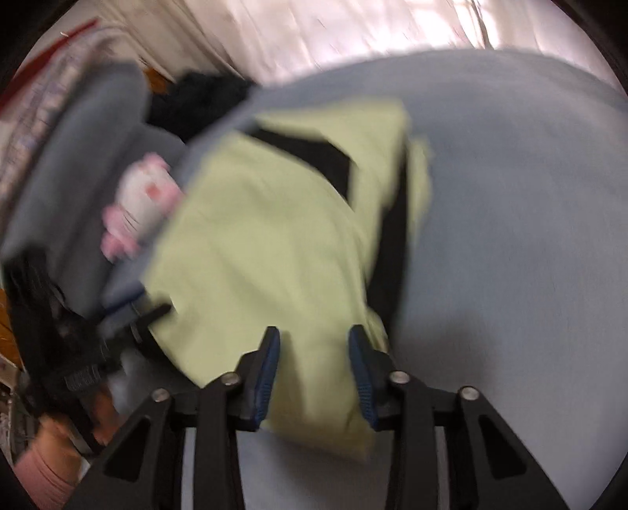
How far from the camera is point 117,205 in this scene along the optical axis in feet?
1.180

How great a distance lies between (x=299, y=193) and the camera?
6.61 inches

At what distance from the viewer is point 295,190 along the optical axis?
0.558 ft

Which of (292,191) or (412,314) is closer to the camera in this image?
(412,314)

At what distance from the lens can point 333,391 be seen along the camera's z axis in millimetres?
110

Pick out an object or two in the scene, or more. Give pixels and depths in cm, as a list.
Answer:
- green garment (255,243): 16.5 cm

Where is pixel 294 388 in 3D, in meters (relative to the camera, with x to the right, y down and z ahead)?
(-0.011, 0.064, 0.117)

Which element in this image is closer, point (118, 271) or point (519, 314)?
point (519, 314)

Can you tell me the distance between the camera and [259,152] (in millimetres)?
203

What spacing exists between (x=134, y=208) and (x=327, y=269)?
416 millimetres

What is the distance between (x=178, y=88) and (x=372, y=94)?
81.6cm

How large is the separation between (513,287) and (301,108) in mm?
490

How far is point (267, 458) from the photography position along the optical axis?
0.409 feet

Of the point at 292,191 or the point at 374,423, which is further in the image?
the point at 292,191

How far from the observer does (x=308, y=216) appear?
0.521 ft

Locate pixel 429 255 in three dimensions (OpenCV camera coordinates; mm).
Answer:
(81, -10, 158)

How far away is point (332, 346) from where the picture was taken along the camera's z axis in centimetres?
12.1

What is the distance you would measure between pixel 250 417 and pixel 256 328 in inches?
3.22
